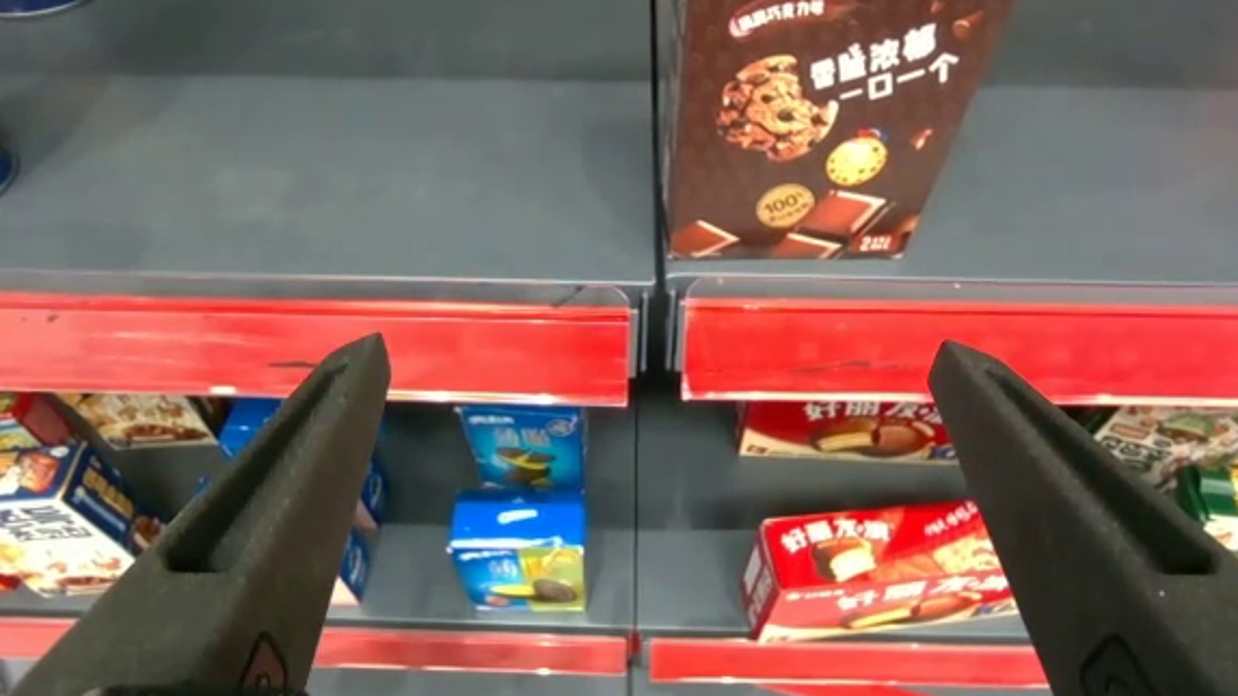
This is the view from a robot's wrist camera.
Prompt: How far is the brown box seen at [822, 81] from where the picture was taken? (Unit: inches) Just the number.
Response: 8.0

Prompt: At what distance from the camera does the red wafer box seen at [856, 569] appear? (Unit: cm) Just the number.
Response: 49.3

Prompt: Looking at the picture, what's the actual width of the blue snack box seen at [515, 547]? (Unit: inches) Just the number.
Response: 3.7

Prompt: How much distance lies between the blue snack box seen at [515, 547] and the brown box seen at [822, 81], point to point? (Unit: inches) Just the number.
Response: 15.0

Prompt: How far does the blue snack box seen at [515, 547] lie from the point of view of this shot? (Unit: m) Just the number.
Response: 0.496

